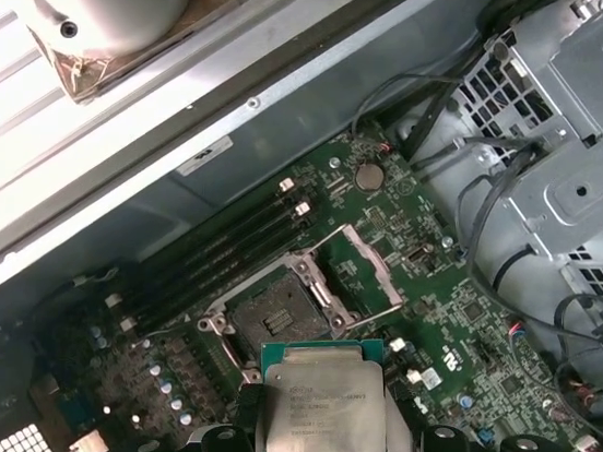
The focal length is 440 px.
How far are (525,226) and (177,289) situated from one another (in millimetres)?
233

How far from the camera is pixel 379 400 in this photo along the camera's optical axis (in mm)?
153

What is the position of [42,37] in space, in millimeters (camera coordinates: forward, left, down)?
(335, 201, -146)

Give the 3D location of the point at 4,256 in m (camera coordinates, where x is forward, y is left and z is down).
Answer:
(0.171, 0.119, 0.012)

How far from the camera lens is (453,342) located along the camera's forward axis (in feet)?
1.017

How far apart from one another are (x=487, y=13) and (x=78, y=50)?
0.977 feet

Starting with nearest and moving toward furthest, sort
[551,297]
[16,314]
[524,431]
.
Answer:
[16,314], [524,431], [551,297]

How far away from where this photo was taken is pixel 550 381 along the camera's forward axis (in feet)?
1.007

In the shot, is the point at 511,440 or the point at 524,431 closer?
the point at 511,440

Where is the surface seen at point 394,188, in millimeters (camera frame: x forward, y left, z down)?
(321, -69, -28)

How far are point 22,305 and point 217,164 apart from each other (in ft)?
0.469

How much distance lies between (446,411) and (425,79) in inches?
9.29

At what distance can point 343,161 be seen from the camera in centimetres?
32.4

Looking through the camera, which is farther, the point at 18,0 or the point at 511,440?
the point at 18,0

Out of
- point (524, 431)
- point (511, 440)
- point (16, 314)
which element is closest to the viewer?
point (511, 440)

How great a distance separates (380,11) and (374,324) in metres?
0.208

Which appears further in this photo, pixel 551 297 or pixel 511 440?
pixel 551 297

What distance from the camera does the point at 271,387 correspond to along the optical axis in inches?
6.11

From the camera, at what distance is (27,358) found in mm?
265

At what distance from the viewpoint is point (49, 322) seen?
0.302m

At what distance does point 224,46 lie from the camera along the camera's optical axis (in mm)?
354

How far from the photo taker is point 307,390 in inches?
6.09

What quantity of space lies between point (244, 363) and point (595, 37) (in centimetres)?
29.7
